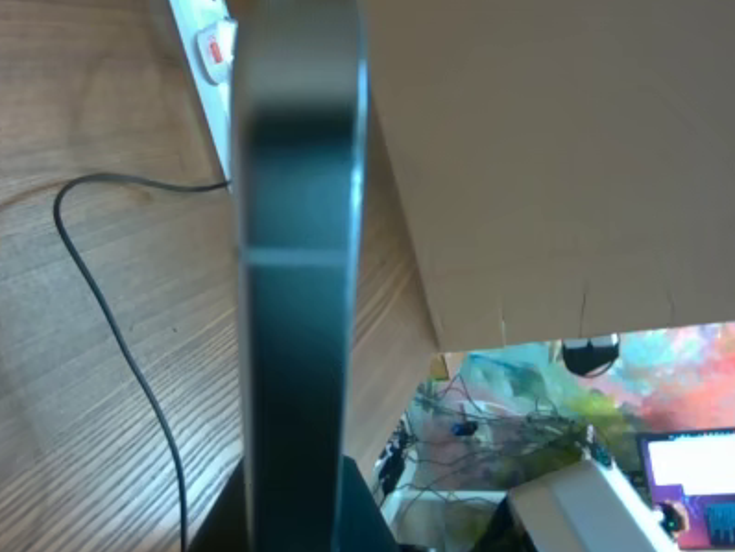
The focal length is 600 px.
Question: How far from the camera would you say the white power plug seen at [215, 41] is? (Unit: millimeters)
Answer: Looks like 510 millimeters.

